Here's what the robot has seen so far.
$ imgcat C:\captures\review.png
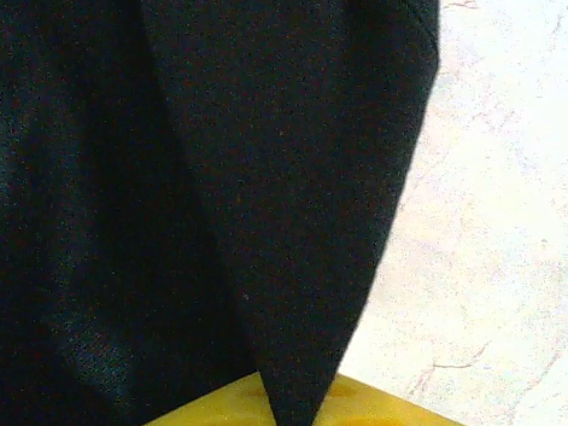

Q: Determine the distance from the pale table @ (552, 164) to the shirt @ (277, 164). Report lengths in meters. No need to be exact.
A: 0.15 m.
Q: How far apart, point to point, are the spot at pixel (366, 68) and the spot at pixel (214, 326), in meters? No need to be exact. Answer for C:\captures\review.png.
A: 0.09 m.
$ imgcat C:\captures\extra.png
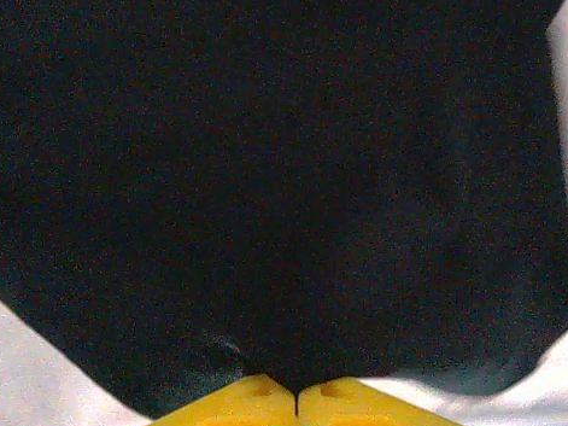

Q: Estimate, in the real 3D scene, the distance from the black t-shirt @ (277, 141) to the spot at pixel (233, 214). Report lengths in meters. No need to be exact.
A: 0.03 m.
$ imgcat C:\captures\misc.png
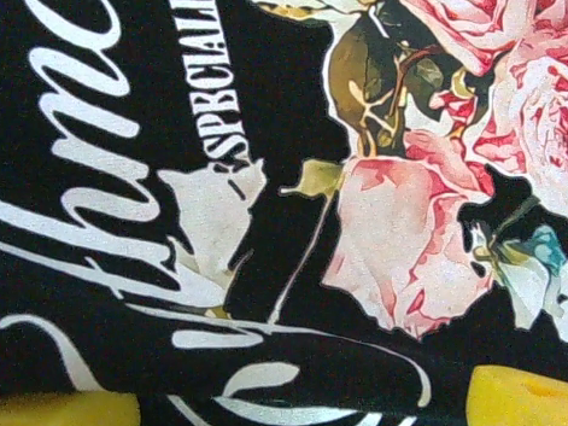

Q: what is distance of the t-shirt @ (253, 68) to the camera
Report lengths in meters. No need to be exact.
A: 0.11 m.
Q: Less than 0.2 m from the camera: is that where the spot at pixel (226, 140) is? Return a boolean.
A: True
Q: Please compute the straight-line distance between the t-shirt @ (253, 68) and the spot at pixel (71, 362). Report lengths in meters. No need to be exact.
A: 0.07 m.
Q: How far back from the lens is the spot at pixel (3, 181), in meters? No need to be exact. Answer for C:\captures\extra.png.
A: 0.15 m.
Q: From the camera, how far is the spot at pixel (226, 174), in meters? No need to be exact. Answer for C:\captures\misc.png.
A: 0.10 m.
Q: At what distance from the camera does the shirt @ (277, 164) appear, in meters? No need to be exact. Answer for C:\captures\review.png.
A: 0.12 m.
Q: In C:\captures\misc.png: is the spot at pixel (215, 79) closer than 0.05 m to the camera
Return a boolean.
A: False
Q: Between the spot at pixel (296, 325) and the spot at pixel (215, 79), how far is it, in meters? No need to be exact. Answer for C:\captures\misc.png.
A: 0.06 m.
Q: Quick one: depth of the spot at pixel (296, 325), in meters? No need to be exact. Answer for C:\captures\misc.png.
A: 0.10 m.
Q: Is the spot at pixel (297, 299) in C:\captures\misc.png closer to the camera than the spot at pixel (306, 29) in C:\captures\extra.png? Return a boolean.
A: True
